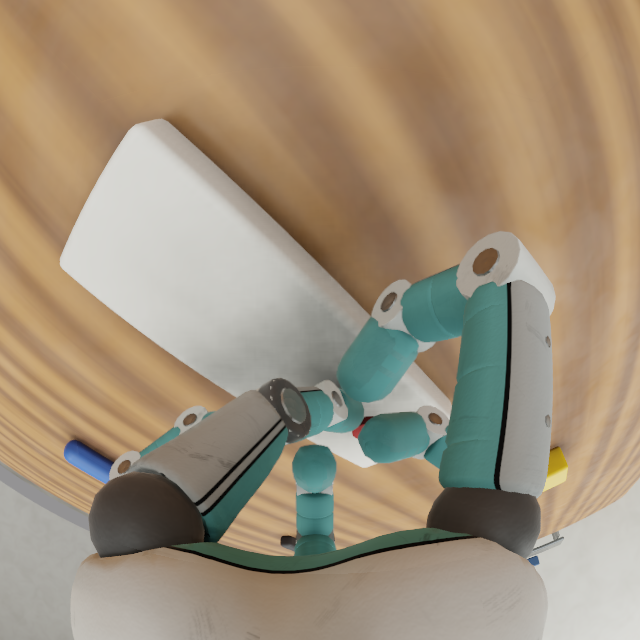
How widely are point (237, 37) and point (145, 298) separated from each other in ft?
0.310

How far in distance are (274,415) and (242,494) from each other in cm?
2.4

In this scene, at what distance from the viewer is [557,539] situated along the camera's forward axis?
2.085 meters

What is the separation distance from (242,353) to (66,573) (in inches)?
376.14

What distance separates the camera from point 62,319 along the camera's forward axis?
0.457 ft

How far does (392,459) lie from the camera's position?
0.343 ft

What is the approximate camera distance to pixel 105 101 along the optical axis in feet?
0.256

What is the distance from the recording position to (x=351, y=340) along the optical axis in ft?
0.389

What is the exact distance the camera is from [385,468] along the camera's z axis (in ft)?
0.775

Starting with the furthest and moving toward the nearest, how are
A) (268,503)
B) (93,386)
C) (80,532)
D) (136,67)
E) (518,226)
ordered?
1. (80,532)
2. (268,503)
3. (93,386)
4. (518,226)
5. (136,67)

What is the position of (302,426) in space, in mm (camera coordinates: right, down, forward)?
(-5, 28, 82)

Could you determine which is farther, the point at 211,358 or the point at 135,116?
the point at 211,358

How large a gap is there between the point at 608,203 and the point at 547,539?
5.458 metres

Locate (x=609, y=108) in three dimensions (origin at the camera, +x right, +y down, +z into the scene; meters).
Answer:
(0.117, -0.086, 0.073)

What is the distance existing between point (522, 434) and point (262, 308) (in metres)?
0.088

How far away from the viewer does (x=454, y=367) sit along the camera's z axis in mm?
162

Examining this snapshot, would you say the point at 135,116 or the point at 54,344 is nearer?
the point at 135,116

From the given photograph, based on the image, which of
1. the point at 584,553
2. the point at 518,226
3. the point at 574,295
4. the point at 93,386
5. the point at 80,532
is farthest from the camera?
the point at 80,532

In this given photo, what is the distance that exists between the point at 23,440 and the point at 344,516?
400 mm

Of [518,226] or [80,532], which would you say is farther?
[80,532]

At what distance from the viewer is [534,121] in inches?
3.28

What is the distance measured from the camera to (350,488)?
262 mm

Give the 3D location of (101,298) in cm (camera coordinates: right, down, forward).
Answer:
(-8.4, -0.8, 10.5)
